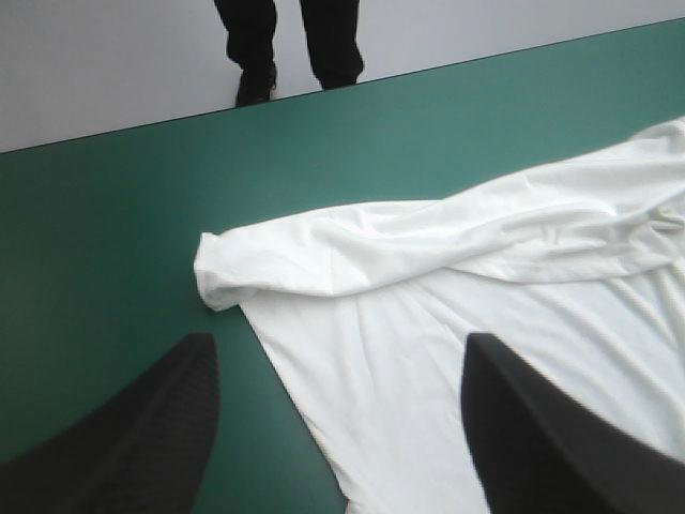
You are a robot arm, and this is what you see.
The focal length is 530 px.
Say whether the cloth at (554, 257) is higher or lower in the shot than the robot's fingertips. higher
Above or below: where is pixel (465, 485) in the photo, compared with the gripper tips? below
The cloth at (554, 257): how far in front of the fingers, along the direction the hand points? 35.8 centimeters
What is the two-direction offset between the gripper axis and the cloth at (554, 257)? 20.6 centimeters right; 13.0 centimeters down
